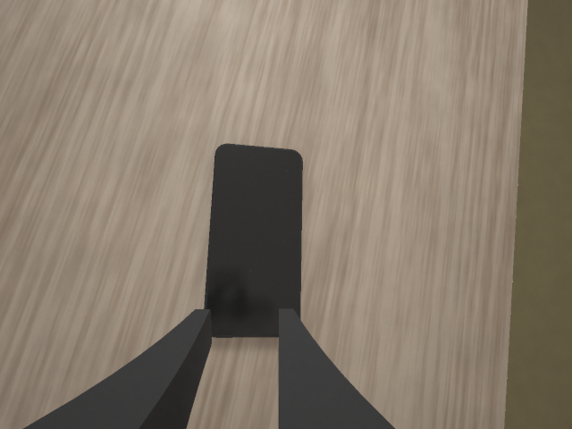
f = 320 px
(1) What is the distance between the camera and the surface at (343, 252) (cm)? Just the number.
Solution: 26.1
(2) What is the distance between the camera and the phone seen at (254, 239) (cm)? Just the number.
Solution: 24.3
(3) What is the distance between the camera and the surface at (280, 79) (cm)? Just the number.
Solution: 28.1
(4) What is the distance between the camera and the surface at (464, 197) (cm)? Just the number.
Solution: 29.1
(5) What is the distance between the camera and the surface at (293, 96) (cm)? Just the number.
Solution: 28.0
(6) What is the distance between the camera and the surface at (147, 71) (cm)? Just the number.
Solution: 26.1
(7) Measure how far the phone seen at (254, 239) and the surface at (343, 252) are from each other. Use cm. Just the number.
Solution: 7.4
